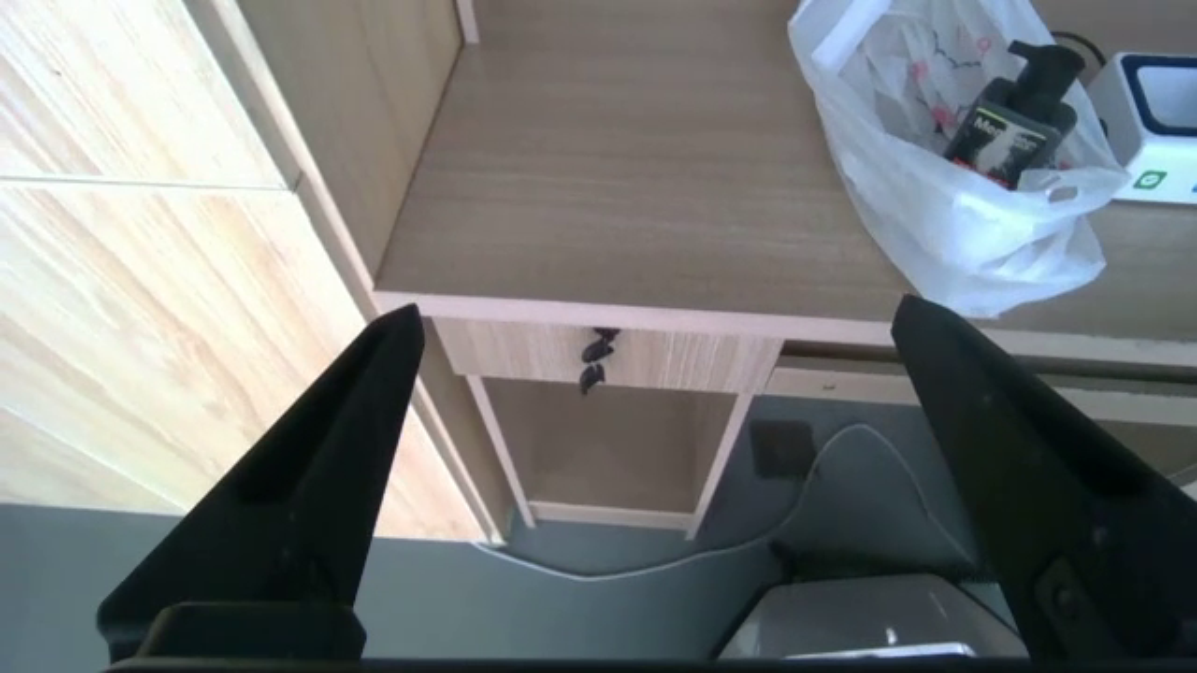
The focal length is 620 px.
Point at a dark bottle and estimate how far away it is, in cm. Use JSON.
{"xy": [1016, 128], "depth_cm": 43.0}
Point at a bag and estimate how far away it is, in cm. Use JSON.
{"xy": [992, 245], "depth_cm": 38.5}
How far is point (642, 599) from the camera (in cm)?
102.8
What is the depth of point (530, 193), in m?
0.517
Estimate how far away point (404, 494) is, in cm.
81.2
